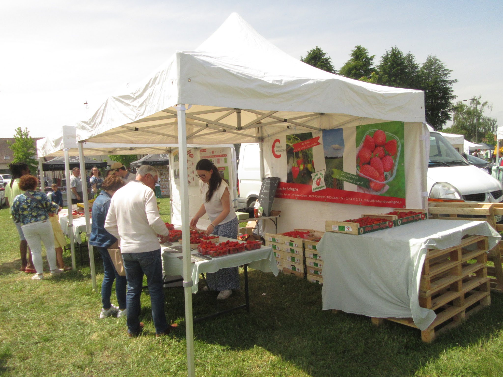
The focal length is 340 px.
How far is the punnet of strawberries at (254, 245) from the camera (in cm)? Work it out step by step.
Edges: (245, 245), (261, 245)
Actual span ≈ 17.3 cm
Apparent span = 261 − 245 = 16 px
Depth = focal length × actual span / apparent span = 340 × 17.3 / 16 = 367.6 cm
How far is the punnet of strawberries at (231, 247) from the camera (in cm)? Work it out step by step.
Edges: (218, 245), (245, 245)
Actual span ≈ 27.6 cm
Apparent span = 245 − 218 = 27 px
Depth = focal length × actual span / apparent span = 340 × 27.6 / 27 = 347.6 cm
